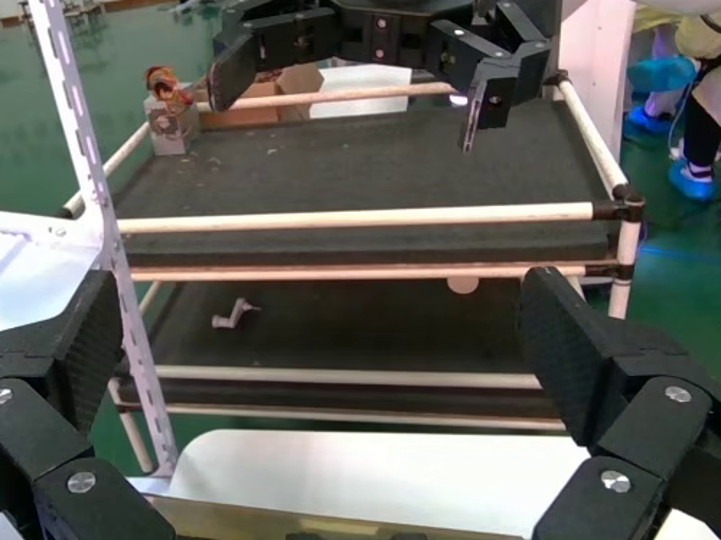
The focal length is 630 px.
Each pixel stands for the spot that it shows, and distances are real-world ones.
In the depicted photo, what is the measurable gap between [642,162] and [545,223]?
7.862ft

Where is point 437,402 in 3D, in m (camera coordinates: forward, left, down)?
(1.430, -0.165, 0.293)

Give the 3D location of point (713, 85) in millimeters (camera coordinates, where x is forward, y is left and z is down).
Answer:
(2377, -1240, -659)

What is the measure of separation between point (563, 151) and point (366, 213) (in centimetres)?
50.2

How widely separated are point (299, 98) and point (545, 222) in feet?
2.754

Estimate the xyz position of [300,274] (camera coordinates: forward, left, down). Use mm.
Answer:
(1196, 117, 8)

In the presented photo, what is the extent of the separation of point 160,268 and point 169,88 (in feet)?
1.820

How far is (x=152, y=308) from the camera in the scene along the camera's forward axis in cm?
166.0

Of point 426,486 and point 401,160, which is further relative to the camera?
point 401,160

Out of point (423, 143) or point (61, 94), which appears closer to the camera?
point (61, 94)

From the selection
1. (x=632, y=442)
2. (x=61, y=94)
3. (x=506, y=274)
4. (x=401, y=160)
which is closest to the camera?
(x=632, y=442)

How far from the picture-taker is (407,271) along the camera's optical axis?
1.177m

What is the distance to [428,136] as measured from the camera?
61.27 inches

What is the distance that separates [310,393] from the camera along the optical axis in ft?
4.726

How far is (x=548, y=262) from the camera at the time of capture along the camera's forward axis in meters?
1.148

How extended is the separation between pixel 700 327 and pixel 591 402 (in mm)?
2363

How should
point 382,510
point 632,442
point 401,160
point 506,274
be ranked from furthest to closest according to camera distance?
1. point 401,160
2. point 506,274
3. point 382,510
4. point 632,442

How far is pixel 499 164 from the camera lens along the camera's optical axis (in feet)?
4.471

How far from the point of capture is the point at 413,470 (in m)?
0.749

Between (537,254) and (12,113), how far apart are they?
4664 millimetres

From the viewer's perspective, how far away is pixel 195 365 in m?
1.475

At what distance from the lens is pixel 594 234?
45.09 inches

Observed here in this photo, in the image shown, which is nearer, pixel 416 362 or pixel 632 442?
pixel 632 442
